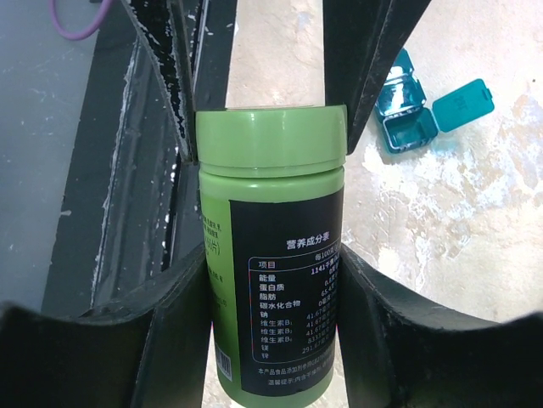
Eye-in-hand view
> Not the length, the width: how wide is the green lid at (289, 142)? In centimeters, please. Answer in JSON.
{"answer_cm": 2}
> How long does the green lid at (289, 142) measure from end to end? In centimeters, please. Answer in JSON.
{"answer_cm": 5}
